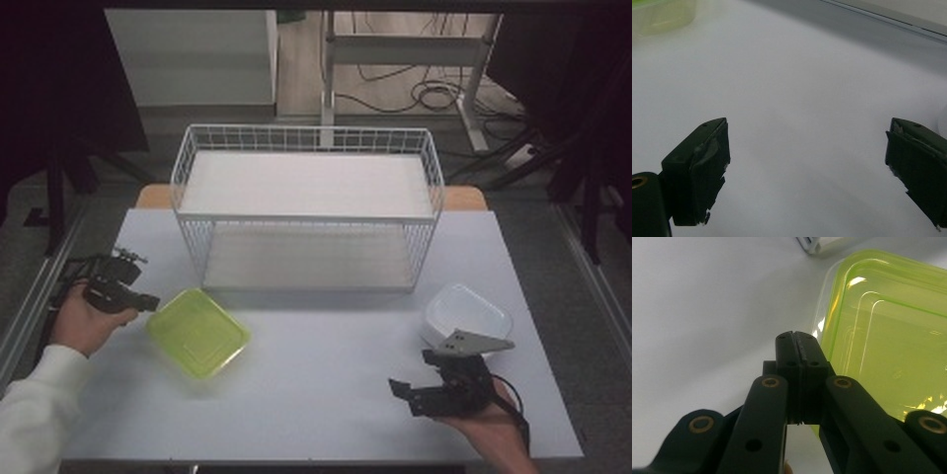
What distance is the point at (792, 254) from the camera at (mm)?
164

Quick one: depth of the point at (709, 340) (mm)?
146

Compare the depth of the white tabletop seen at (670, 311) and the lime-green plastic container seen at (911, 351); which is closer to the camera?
white tabletop

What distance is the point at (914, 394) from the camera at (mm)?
170

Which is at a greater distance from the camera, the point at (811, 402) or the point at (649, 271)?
point at (649, 271)

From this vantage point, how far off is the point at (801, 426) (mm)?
150

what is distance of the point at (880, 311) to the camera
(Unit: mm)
171

